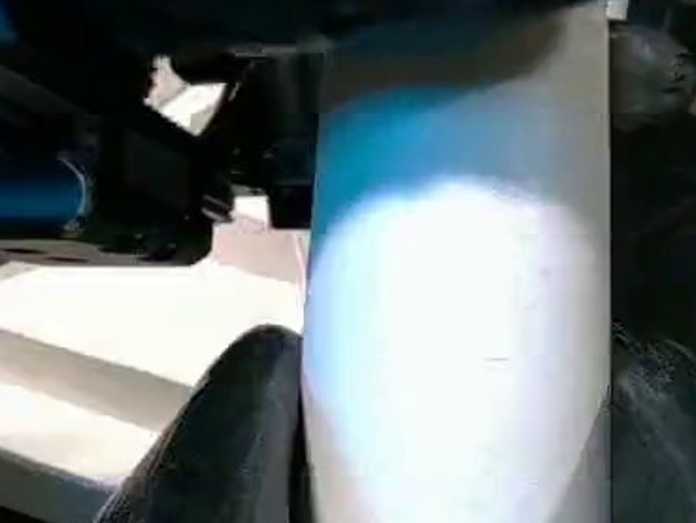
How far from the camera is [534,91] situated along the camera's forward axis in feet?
0.314

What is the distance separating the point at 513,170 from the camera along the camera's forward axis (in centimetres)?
9.3

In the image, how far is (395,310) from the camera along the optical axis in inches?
3.54

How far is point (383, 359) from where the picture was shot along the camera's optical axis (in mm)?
89

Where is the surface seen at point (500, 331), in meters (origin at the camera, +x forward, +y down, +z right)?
(0.088, 0.008, 0.018)

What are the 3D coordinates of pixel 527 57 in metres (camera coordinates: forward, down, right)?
(0.096, -0.026, 0.023)

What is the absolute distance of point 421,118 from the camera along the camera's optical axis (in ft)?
0.315

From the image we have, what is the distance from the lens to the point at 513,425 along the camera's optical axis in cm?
8.5

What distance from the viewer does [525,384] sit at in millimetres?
87

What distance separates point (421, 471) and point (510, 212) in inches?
1.31

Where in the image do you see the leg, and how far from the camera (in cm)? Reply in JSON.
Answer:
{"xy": [464, 408], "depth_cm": 8.5}

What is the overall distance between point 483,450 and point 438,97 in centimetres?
4.5

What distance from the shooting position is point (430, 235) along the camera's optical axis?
91 mm

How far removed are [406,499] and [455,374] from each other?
1.5 centimetres
